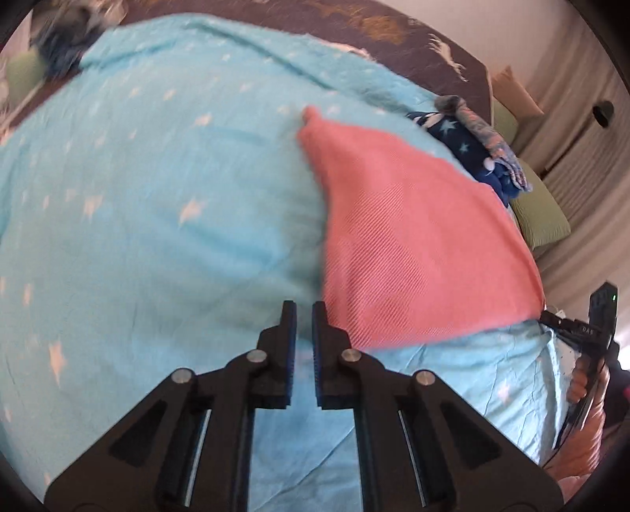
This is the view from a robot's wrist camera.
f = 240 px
Prompt: Who's closer to the camera, the spot at (371, 444) or the spot at (457, 73)?
Response: The spot at (371, 444)

Prompt: Who's closer to the camera, the spot at (440, 303) or the spot at (399, 216)?
Response: The spot at (440, 303)

Prompt: Who's closer to the camera, the spot at (412, 134) or the spot at (176, 147)?
Response: The spot at (176, 147)

Prompt: Judging from the image, how far is the spot at (176, 147) from the spot at (399, 216)?
Response: 195 millimeters

Prompt: For this image, determine the depth of the spot at (479, 364).
Response: 141 millimeters

